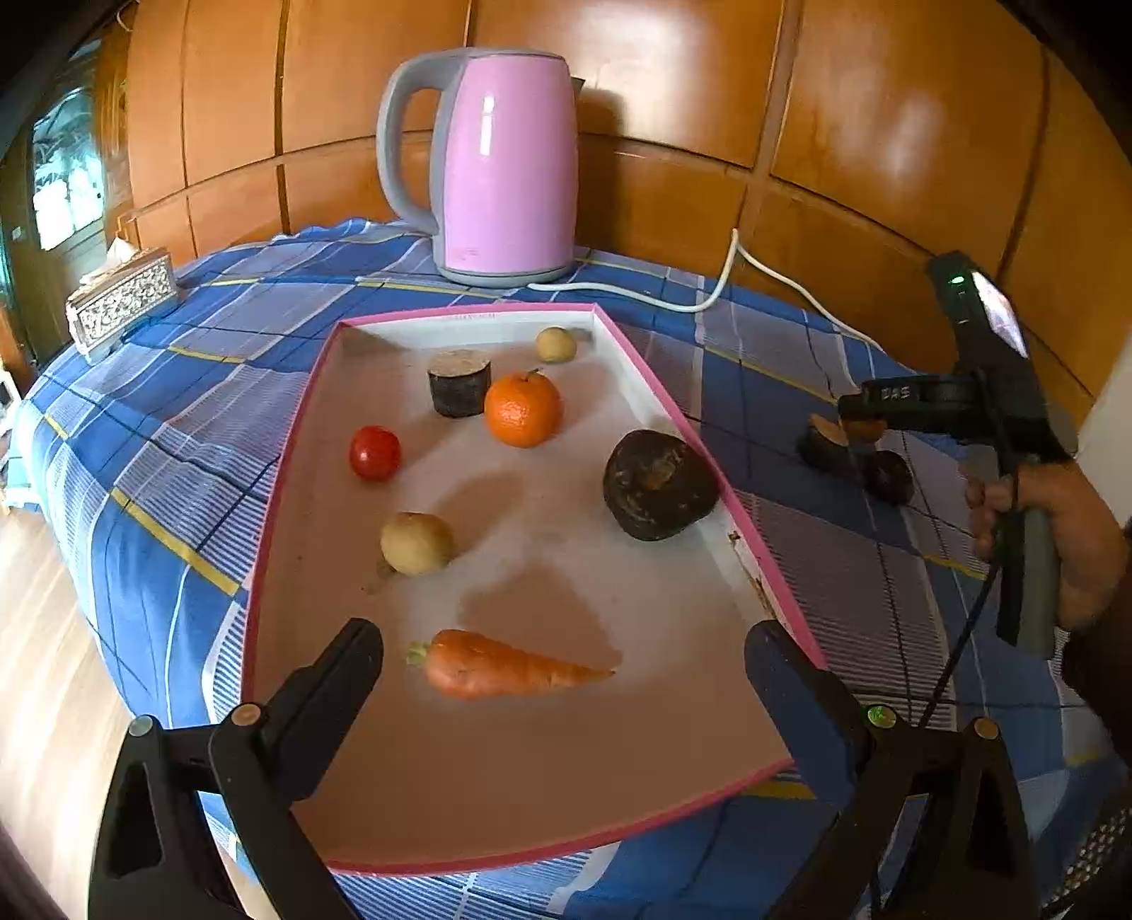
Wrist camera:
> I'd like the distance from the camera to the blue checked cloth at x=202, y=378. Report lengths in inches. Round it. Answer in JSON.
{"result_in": 10}
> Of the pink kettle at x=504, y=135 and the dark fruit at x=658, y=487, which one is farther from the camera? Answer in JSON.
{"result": "pink kettle"}
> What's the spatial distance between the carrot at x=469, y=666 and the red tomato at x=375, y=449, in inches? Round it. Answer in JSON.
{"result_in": 4}
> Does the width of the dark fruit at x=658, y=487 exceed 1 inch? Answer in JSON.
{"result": true}
